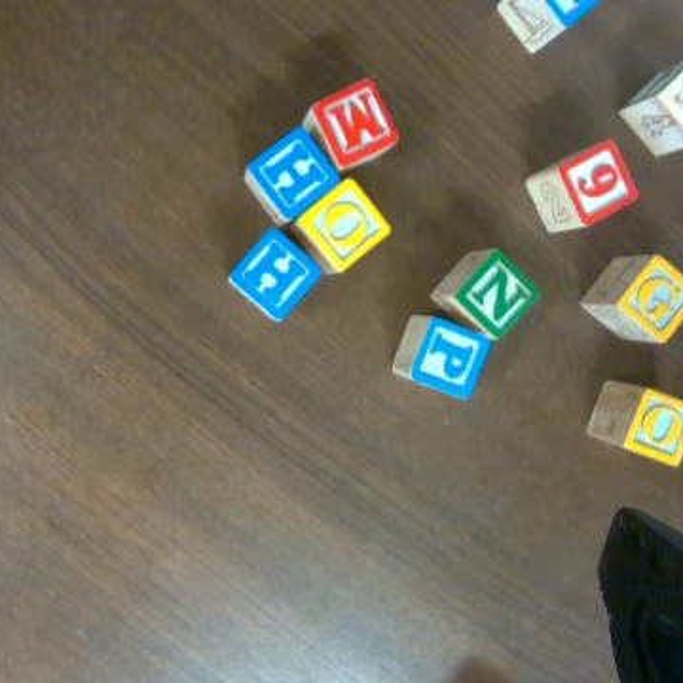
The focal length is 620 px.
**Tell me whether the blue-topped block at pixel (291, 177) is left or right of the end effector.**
right

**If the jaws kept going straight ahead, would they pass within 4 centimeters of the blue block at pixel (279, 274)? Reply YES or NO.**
YES

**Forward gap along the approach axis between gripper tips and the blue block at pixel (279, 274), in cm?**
18.6 centimeters

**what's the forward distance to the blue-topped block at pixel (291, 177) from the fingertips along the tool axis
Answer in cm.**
20.3 centimeters

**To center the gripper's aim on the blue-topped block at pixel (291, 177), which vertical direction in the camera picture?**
up

